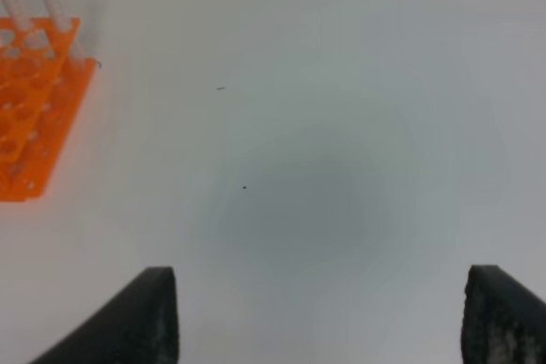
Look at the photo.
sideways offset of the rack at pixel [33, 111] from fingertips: 21 cm to the left
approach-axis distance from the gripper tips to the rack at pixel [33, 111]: 33 cm
